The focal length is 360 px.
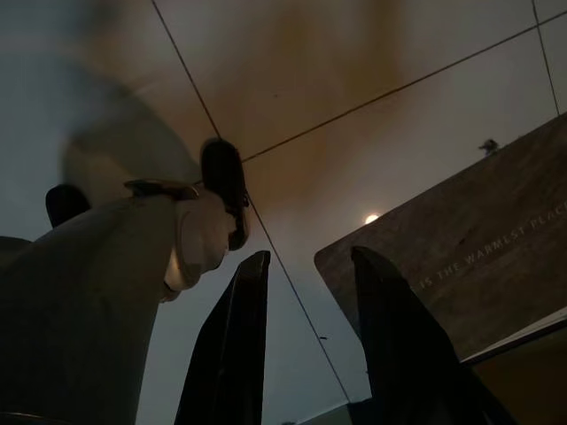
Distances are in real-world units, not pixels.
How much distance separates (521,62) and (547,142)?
0.468ft

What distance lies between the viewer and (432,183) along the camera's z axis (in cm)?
61.3

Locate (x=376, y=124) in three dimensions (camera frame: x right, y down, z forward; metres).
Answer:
(0.151, -0.135, 0.583)

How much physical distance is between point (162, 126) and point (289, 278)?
330 millimetres

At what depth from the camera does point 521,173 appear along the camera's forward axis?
614 mm

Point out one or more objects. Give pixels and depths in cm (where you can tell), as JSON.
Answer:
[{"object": "tiled floor", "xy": [355, 53]}, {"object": "dark brown mat", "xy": [461, 257], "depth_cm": 64.3}]

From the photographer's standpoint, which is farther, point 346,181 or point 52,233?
point 346,181

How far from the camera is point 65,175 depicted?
55.9 centimetres

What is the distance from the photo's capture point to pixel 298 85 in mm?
560

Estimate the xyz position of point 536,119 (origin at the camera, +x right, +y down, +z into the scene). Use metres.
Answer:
(0.420, -0.147, 0.594)

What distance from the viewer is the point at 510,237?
638 mm

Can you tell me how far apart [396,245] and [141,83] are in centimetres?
49.4

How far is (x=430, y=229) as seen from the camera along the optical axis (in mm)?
630

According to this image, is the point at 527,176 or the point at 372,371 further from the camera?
the point at 527,176

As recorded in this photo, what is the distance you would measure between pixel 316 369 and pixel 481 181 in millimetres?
453

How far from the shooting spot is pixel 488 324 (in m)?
0.671

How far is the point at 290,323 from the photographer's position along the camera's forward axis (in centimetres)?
65.8
